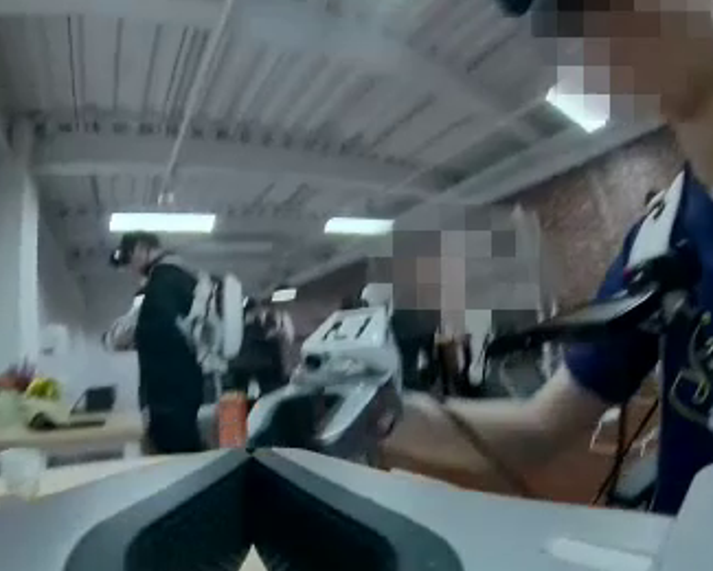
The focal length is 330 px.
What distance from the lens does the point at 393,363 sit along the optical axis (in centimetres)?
31.5

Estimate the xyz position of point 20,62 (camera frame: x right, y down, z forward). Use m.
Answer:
(-2.298, -1.776, 1.345)

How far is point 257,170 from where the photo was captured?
3.499 metres

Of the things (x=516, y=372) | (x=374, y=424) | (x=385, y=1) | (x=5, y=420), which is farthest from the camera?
(x=516, y=372)

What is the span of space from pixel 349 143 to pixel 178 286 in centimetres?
334.6

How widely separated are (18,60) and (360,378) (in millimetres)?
3133

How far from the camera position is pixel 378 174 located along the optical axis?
461.6 cm

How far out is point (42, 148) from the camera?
6.623 ft

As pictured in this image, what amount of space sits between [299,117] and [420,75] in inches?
52.16

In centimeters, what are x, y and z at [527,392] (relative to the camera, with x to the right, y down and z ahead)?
(146.2, 85.4, 276.3)

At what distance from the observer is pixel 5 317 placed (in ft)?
4.947

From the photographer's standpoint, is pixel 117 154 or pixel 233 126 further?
pixel 233 126

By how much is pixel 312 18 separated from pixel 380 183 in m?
2.760

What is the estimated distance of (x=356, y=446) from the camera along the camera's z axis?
0.849ft

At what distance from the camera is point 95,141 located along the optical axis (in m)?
2.356

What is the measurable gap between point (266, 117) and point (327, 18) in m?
1.393

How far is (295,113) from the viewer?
3.260 meters

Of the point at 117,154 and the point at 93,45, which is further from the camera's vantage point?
the point at 117,154

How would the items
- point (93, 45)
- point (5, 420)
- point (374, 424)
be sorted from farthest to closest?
point (93, 45) → point (5, 420) → point (374, 424)

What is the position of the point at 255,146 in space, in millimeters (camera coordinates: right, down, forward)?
(-1077, -1623, 3528)

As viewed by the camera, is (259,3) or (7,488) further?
(259,3)

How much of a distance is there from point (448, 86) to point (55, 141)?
3.740 m

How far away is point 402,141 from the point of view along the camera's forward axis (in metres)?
4.336
